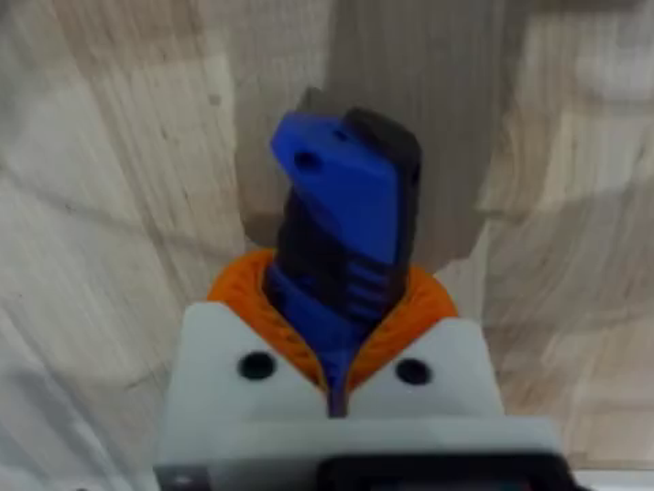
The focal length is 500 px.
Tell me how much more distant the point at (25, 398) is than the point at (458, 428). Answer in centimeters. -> 18 cm behind.
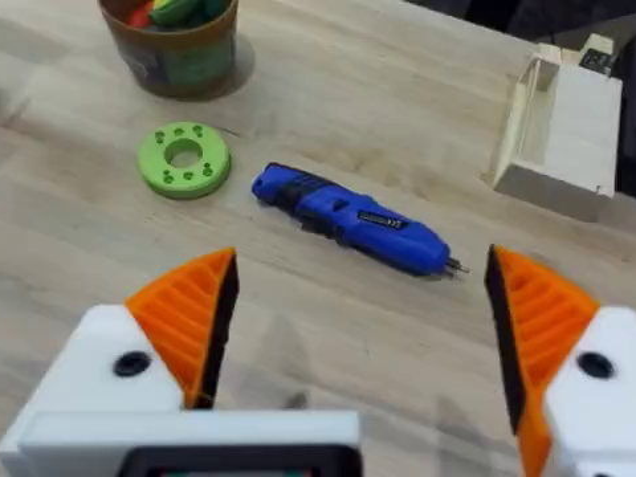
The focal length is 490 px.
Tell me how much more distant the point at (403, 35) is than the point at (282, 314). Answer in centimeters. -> 19 cm behind.
